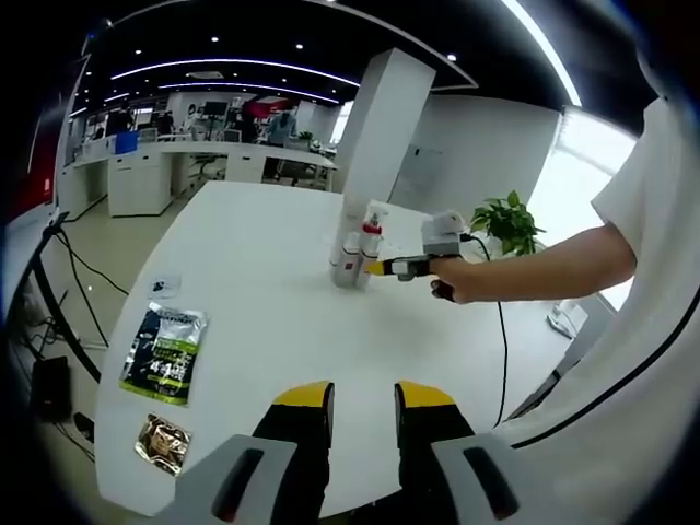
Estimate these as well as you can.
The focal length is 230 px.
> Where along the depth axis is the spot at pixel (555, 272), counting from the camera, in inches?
Depth: 9.3 inches.
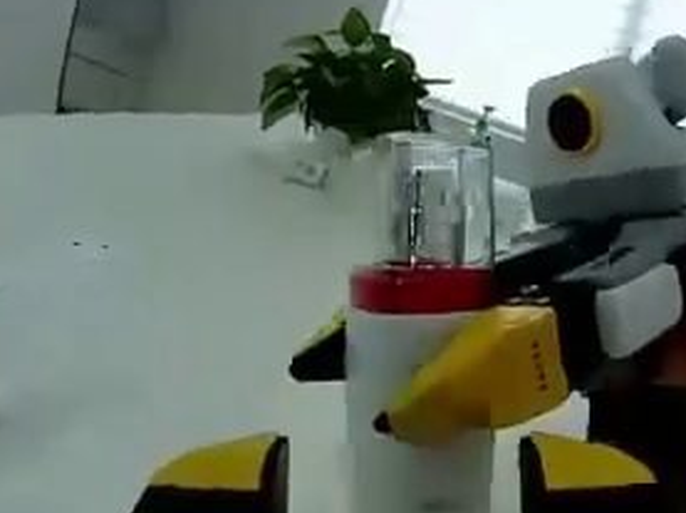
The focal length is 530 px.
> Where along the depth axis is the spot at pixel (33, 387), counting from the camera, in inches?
Depth: 14.0 inches.
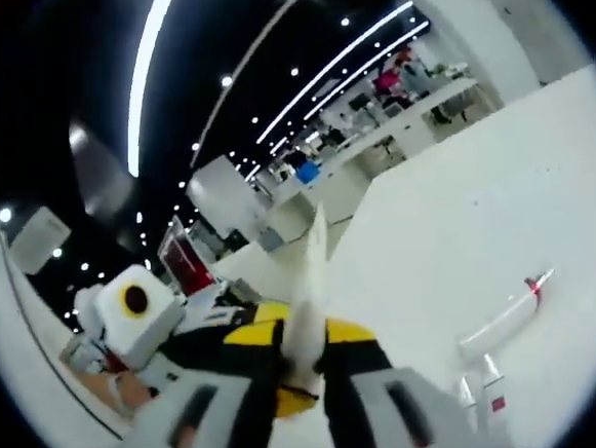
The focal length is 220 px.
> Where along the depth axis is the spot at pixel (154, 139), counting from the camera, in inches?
Depth: 101.2 inches.
